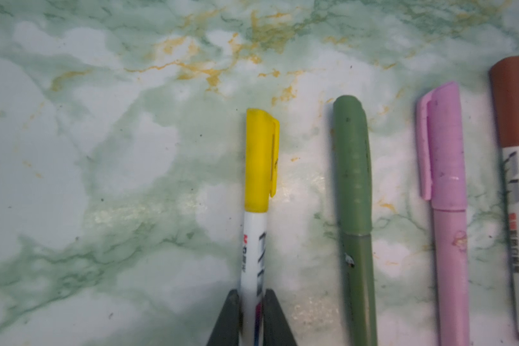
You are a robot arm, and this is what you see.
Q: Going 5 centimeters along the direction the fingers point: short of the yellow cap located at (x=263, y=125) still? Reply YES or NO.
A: NO.
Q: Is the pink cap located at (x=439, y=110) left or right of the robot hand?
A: right
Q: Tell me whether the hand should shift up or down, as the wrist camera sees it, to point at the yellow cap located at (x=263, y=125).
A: up
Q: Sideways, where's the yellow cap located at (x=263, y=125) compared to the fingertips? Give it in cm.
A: right 0.7
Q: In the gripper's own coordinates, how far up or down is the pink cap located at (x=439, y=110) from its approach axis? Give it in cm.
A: up 6.8
